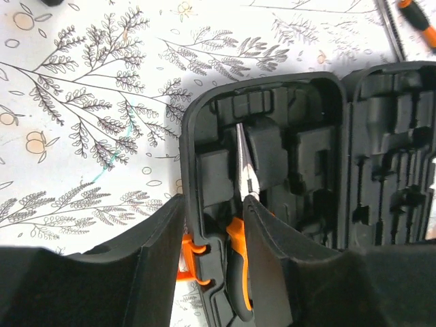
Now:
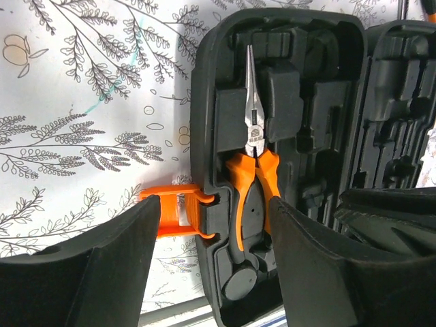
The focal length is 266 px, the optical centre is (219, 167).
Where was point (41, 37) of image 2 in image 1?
[54, 129]
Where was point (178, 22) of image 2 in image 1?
[163, 94]
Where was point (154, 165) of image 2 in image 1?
hidden
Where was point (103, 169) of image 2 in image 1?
[112, 224]
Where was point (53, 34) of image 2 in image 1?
[62, 125]
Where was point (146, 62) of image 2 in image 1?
[139, 132]
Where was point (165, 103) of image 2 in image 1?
[161, 162]
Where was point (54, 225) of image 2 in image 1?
hidden
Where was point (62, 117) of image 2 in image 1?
[74, 187]
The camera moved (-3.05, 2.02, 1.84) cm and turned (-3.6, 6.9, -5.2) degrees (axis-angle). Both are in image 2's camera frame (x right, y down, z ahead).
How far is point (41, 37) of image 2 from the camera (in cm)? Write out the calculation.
Match in image 1: (54, 129)
Lens distortion: small
Without the rotation = (54, 129) rotated by (3.6, -6.9, 5.2) degrees = (9, 90)
Disparity in y = 90 - 37 = 53 px
Pixels from centre = 90 - 167 = -77 px
Depth = (focal length · move down - pixels from centre · move ahead) / disparity = (266 · 2.02 - (-77) · 1.84) / 53 = (537.32 - (-141.68)) / 53 = 679 / 53 = 12.8 cm
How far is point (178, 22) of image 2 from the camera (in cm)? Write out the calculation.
Match in image 1: (163, 94)
Lens distortion: small
Without the rotation = (163, 94) rotated by (3.6, -6.9, 5.2) degrees = (135, 66)
Disparity in y = 66 - 22 = 44 px
Pixels from centre = 66 - 167 = -101 px
Depth = (focal length · move down - pixels from centre · move ahead) / disparity = (266 · 2.02 - (-101) · 1.84) / 44 = (537.32 - (-185.84)) / 44 = 723.16 / 44 = 16.4 cm
